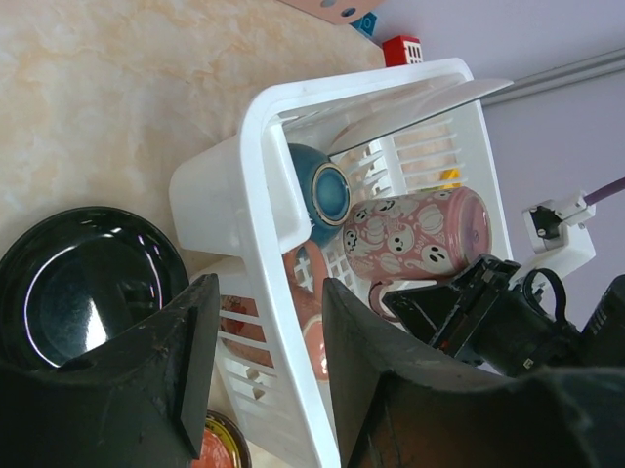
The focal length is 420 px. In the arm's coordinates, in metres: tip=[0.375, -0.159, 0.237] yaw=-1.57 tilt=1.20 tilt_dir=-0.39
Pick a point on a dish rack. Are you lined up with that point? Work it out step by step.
Dish rack: at (238, 210)
Where the gripper would land if lowered straight down: (62, 296)
Gap right in the image ≈ 0.058 m
Gap up in the image ≈ 0.052 m
Image right, in the arm's axes = (cos(yaw), sin(yaw)) = (cos(-1.57), sin(-1.57)) = (0.001, -1.000)
Image up, in the arm's axes = (-sin(yaw), cos(yaw)) = (1.000, 0.001)
Move = gap right × image right + gap up × image up = 0.058 × (0.001, -1.000) + 0.052 × (1.000, 0.001) = (0.052, -0.058) m
Target = tip + move = (0.375, -0.159) + (0.052, -0.058) = (0.427, -0.217) m
Distance to move = √(0.052² + (-0.058)²) = 0.078 m
Lined up (within 0.02 m)? 0.078 ≥ 0.02, so no
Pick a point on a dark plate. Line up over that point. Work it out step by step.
Dark plate: at (89, 273)
Where the gripper would land if lowered straight down: (62, 296)
Gap right in the image ≈ 0.017 m
Gap up in the image ≈ 0.017 m
Image right, in the arm's axes = (cos(yaw), sin(yaw)) = (cos(-1.57), sin(-1.57)) = (0.001, -1.000)
Image up, in the arm's axes = (-sin(yaw), cos(yaw)) = (1.000, 0.001)
Move = gap right × image right + gap up × image up = 0.017 × (0.001, -1.000) + 0.017 × (1.000, 0.001) = (0.017, -0.017) m
Target = tip + move = (0.375, -0.159) + (0.017, -0.017) = (0.392, -0.176) m
Distance to move = √(0.017² + (-0.017)²) = 0.024 m
Lined up before the move (within 0.02 m)? 0.024 ≥ 0.02, so no
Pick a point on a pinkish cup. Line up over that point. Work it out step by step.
Pinkish cup: at (417, 234)
Where the gripper would land if lowered straight down: (62, 296)
Gap right in the image ≈ 0.248 m
Gap up in the image ≈ 0.057 m
Image right, in the arm's axes = (cos(yaw), sin(yaw)) = (cos(-1.57), sin(-1.57)) = (0.001, -1.000)
Image up, in the arm's axes = (-sin(yaw), cos(yaw)) = (1.000, 0.001)
Move = gap right × image right + gap up × image up = 0.248 × (0.001, -1.000) + 0.057 × (1.000, 0.001) = (0.057, -0.248) m
Target = tip + move = (0.375, -0.159) + (0.057, -0.248) = (0.432, -0.407) m
Distance to move = √(0.057² + (-0.248)²) = 0.254 m
Lined up before the move (within 0.02 m)? 0.254 ≥ 0.02, so no
